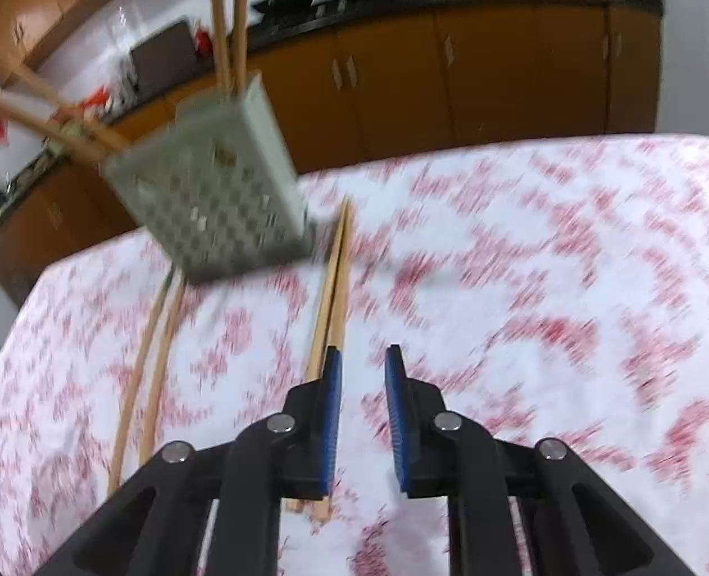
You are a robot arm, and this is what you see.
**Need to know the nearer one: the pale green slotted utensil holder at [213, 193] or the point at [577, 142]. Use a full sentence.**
Of the pale green slotted utensil holder at [213, 193] and the point at [577, 142], the shallower in depth is the pale green slotted utensil holder at [213, 193].

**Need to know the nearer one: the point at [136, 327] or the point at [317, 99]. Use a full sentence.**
Of the point at [136, 327] and the point at [317, 99], the shallower in depth is the point at [136, 327].

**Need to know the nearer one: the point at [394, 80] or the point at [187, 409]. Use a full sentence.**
Of the point at [394, 80] and the point at [187, 409], the shallower in depth is the point at [187, 409].

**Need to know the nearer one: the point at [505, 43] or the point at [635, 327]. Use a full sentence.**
Of the point at [505, 43] and the point at [635, 327], the shallower in depth is the point at [635, 327].

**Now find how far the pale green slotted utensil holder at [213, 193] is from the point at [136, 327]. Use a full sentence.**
Taking depth into account, the point at [136, 327] and the pale green slotted utensil holder at [213, 193] are 0.163 meters apart.

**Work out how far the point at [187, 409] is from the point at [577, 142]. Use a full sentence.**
The direct distance between the point at [187, 409] and the point at [577, 142] works out to 0.467 meters.

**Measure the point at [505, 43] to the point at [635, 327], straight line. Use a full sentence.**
Measured in 3D, the distance from the point at [505, 43] to the point at [635, 327] is 1.350 meters.

